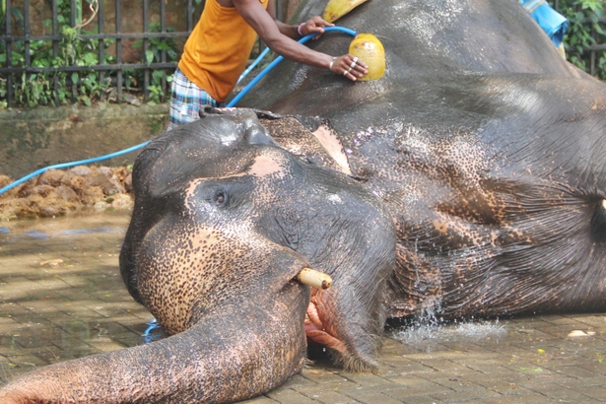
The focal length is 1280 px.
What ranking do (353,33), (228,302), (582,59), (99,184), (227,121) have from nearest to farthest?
(228,302), (227,121), (353,33), (99,184), (582,59)

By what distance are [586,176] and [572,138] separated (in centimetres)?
15

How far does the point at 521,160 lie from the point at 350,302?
37.9 inches

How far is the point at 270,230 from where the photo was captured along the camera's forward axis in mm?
3846

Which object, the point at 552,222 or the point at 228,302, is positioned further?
the point at 552,222

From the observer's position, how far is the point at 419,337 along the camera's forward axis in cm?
452

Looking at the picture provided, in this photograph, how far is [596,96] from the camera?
15.2ft

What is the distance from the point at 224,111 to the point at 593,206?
142 centimetres

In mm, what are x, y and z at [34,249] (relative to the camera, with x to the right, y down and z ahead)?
(-1282, 228, 6126)

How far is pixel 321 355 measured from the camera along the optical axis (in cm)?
414

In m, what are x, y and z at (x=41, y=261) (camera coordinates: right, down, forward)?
(-1.20, 0.27, 5.87)

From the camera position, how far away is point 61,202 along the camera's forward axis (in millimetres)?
7010

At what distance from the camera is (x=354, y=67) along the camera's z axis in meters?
4.91

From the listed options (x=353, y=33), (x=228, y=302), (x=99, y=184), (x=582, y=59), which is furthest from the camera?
(x=582, y=59)

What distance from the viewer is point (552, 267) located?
15.3ft

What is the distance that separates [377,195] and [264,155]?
574 mm

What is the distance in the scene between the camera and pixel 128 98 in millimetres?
8147

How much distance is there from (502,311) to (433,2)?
4.61ft

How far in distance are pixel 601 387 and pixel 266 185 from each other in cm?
120

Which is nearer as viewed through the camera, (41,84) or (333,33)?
(333,33)

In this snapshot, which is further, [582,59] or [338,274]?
[582,59]

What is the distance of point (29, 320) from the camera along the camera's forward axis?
4.84m

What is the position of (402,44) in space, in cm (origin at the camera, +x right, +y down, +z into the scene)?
(40, -63, 512)
